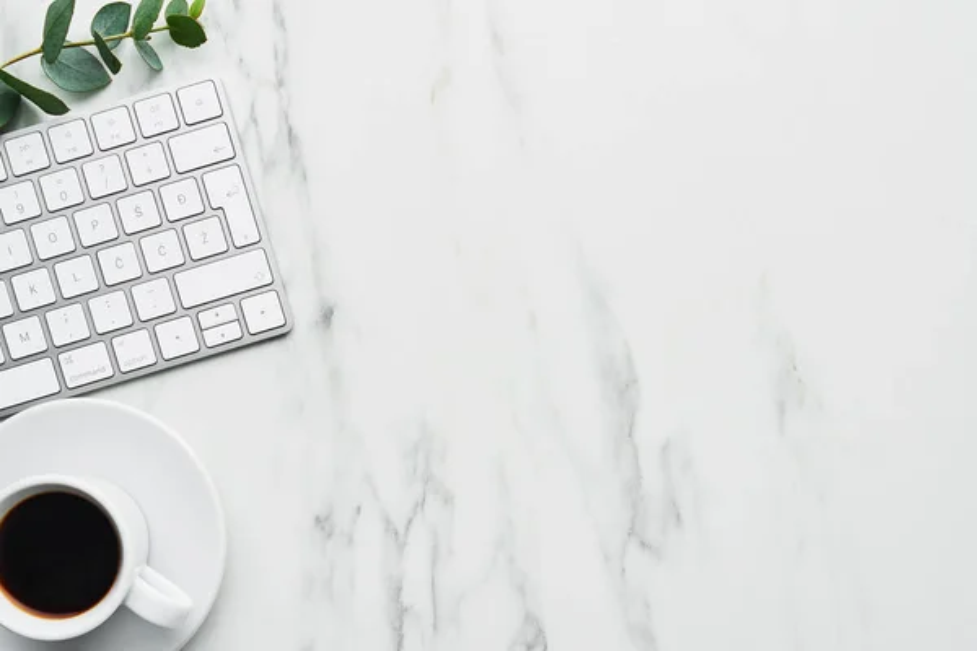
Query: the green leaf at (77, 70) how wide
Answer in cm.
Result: About 1.9 centimeters
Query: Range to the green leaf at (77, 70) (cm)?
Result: About 74.9 centimeters
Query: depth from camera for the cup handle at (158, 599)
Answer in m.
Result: About 0.703 meters
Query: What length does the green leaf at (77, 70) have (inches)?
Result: About 1.2 inches
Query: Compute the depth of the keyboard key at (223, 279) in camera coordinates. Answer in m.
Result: About 0.746 meters
